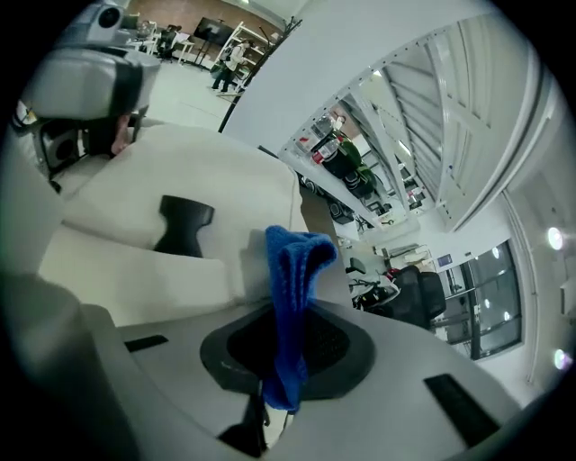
Query: I'd like the distance from the camera to the cloth @ <292, 288>. In centimeters, please.
Result: 8.4 cm.
Query: I'd like the distance from the camera to the spot at pixel <309, 185>. In centimeters, please.
Result: 130.7 cm.
Query: I'd like the distance from the camera to the spot at pixel <412, 281>. In centimeters, please.
Result: 78.0 cm.
